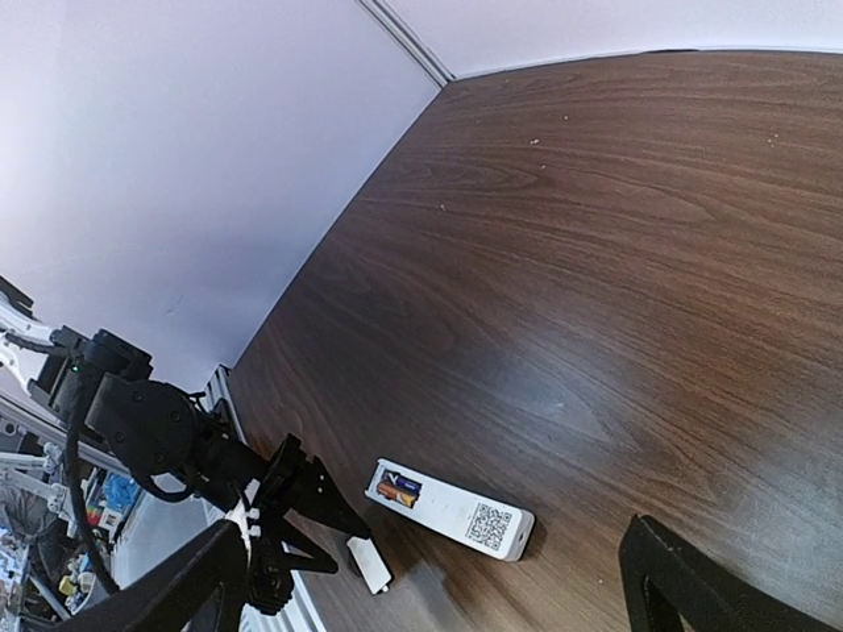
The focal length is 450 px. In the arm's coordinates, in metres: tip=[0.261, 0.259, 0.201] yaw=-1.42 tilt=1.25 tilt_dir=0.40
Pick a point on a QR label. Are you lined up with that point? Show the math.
QR label: at (490, 523)
Spot straight below the gripper: (644, 586)
Offset right in the image ≈ -0.085 m
Offset up in the image ≈ 0.060 m
Image right, in the arm's axes = (cos(yaw), sin(yaw)) = (cos(-1.42), sin(-1.42)) = (0.150, -0.989)
Image up, in the arm's axes = (-sin(yaw), cos(yaw)) = (0.989, 0.150)
Move = offset right * image right + offset up * image up = -0.085 * (0.150, -0.989) + 0.060 * (0.989, 0.150) = (0.047, 0.093) m
Goal = tip + move = (0.261, 0.259) + (0.047, 0.093) = (0.308, 0.352) m
Length of the move = sqrt(0.047^2 + 0.093^2) = 0.104 m
Lined up (within 0.02 m)? 0.104 >= 0.02, so no
